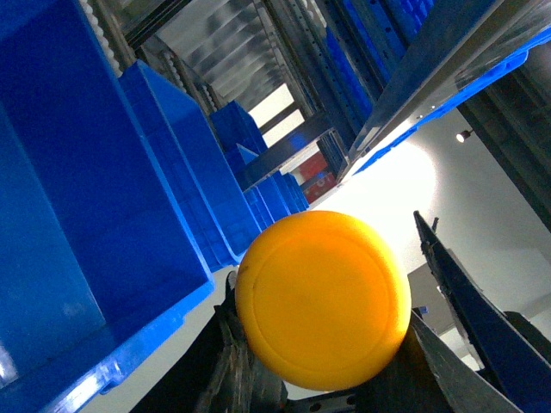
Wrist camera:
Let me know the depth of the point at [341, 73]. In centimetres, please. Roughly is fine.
79 centimetres
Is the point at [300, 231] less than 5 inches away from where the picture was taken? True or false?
true
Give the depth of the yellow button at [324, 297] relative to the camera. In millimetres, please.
72 millimetres
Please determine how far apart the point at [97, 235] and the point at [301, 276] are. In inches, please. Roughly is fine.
18 inches
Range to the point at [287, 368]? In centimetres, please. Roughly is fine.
7 centimetres
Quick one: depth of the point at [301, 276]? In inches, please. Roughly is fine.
3 inches
